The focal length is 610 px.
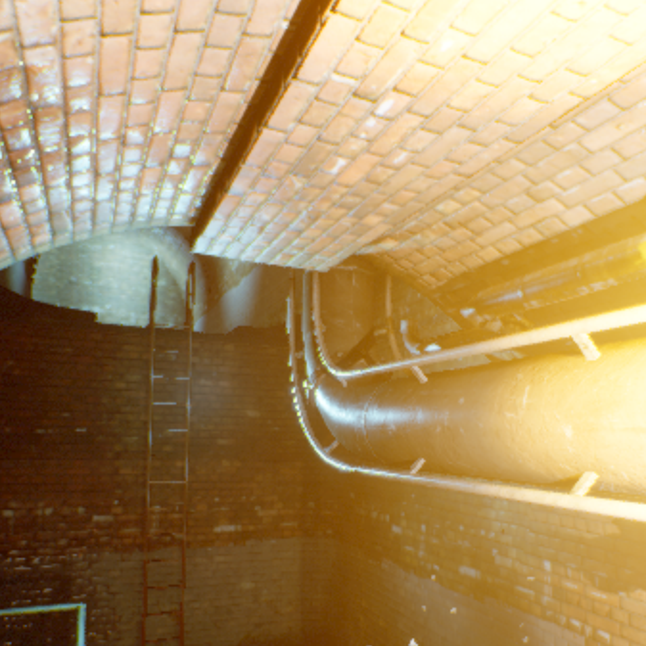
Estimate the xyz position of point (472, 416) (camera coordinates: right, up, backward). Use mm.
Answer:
(547, -349, -2158)

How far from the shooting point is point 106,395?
757cm

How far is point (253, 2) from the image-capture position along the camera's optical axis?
1747mm

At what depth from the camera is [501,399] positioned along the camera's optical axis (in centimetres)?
203

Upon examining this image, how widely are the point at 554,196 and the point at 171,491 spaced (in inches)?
250

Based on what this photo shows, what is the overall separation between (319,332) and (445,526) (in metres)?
2.95

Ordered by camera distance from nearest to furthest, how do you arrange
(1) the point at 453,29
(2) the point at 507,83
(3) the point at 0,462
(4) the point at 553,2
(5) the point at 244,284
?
(4) the point at 553,2
(1) the point at 453,29
(2) the point at 507,83
(3) the point at 0,462
(5) the point at 244,284

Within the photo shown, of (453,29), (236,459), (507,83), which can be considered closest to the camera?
(453,29)

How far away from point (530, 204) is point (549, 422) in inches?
48.8

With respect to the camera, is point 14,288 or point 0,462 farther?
point 14,288

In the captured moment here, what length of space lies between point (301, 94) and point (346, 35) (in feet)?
1.03

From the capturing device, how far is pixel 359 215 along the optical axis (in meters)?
2.93

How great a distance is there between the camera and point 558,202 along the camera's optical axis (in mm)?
2605

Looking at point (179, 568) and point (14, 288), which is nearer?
point (179, 568)

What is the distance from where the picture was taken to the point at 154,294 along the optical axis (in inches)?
299

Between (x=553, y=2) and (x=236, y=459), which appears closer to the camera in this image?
(x=553, y=2)

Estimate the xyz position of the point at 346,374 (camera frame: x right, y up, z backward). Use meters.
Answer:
(0.13, -0.29, -3.26)

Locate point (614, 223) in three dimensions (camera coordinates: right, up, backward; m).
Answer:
(1.22, 0.40, -2.54)

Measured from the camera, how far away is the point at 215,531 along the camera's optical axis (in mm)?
7696

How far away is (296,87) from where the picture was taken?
1947mm

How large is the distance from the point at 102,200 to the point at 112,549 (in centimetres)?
566

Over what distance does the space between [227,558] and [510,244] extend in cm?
617

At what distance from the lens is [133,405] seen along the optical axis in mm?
7654
